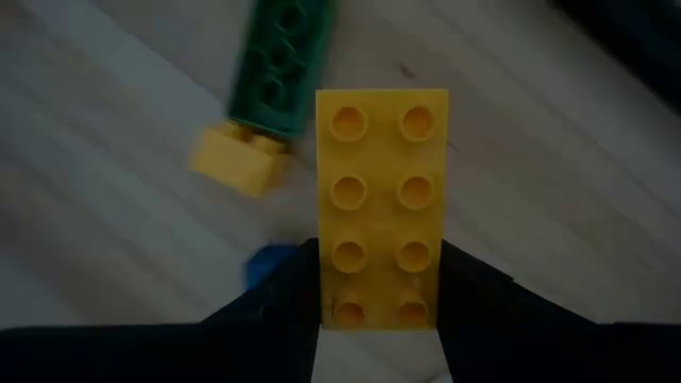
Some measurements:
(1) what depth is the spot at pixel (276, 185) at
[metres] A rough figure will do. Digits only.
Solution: 0.17
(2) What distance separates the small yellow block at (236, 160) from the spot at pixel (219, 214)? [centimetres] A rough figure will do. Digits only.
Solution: 5
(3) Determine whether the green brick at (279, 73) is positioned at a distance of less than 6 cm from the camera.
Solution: No.
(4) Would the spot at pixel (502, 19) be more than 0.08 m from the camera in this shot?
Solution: Yes.
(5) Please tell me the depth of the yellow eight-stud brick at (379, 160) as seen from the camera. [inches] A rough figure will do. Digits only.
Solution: 3
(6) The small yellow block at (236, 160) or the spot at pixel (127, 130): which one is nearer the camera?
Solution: small yellow block at (236, 160)
